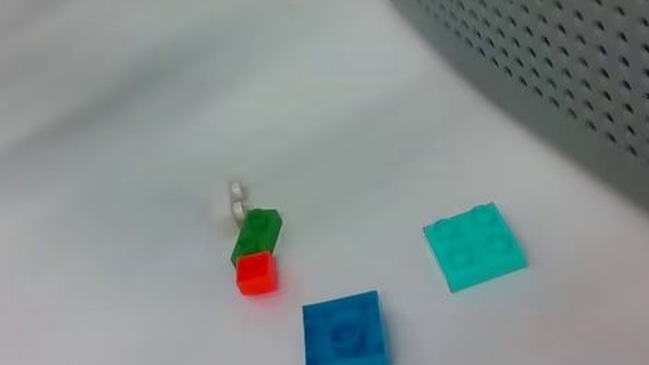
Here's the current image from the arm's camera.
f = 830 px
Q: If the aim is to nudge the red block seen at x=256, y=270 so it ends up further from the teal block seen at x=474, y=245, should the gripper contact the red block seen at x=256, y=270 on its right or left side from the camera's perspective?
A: right
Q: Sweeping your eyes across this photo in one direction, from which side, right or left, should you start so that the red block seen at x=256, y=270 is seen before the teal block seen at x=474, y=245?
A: left
